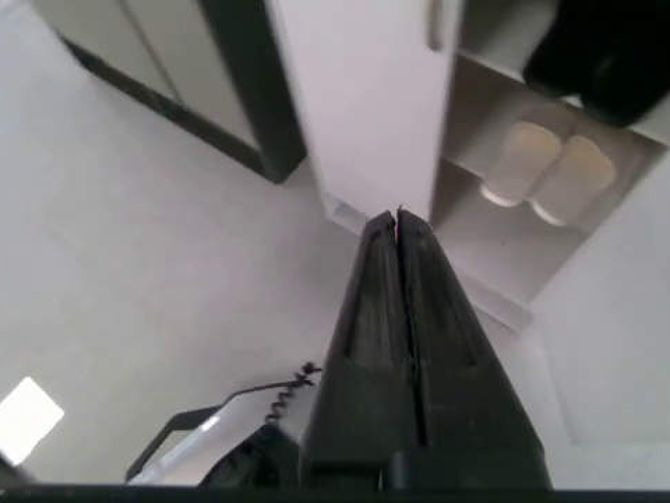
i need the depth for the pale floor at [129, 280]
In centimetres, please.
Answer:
Its depth is about 120.3 centimetres.
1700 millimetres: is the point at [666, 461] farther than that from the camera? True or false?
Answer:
False
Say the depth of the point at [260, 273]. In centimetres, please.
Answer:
About 114.3 centimetres.
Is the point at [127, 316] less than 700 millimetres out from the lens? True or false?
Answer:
False
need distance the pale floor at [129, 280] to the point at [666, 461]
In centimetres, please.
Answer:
Roughly 125.7 centimetres.
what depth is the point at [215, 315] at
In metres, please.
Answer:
Estimated at 1.126 metres.
